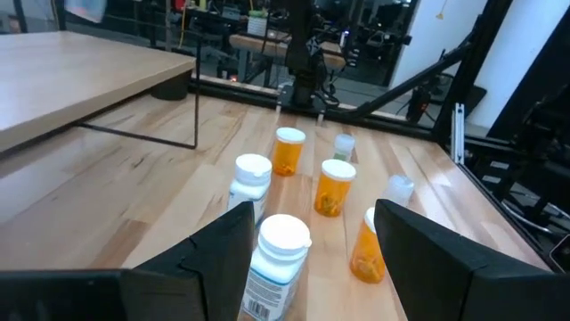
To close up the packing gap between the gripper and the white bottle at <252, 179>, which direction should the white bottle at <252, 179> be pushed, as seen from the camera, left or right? right
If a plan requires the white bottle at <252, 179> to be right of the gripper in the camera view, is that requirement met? no
